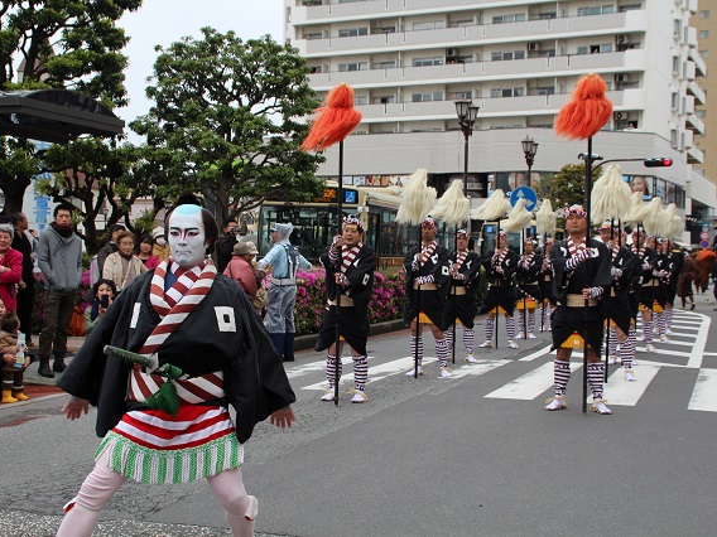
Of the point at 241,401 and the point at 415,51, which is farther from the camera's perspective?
the point at 415,51

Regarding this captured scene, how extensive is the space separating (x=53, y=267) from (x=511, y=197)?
1255cm

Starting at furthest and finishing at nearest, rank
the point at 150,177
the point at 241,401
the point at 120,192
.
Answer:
the point at 150,177 → the point at 120,192 → the point at 241,401

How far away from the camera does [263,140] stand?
2703 centimetres

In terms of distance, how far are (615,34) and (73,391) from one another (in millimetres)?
58440

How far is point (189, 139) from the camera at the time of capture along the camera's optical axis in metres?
26.0

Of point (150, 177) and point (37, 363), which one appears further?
point (150, 177)

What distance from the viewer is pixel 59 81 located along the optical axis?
1807cm

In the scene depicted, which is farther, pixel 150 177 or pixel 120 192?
pixel 150 177

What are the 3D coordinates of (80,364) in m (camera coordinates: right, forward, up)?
(-1.28, 3.99, -0.44)

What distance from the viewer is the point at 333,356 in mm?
9436

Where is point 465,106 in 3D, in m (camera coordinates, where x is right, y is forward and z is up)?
(2.60, 21.25, 3.95)

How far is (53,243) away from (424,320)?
480cm

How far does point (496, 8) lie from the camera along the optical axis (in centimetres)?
5976

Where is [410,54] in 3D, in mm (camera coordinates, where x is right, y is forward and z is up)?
(3746, 62330, 15304)

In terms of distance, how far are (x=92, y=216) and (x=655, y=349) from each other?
12.1m

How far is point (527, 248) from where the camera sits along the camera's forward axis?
17687 millimetres

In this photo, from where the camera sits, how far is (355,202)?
21437mm

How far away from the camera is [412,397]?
970 centimetres

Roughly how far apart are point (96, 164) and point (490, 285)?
8.35 m

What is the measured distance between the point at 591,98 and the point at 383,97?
55.1 meters

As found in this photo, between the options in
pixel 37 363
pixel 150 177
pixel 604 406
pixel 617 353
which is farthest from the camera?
pixel 150 177

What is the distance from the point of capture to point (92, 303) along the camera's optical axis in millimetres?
9706
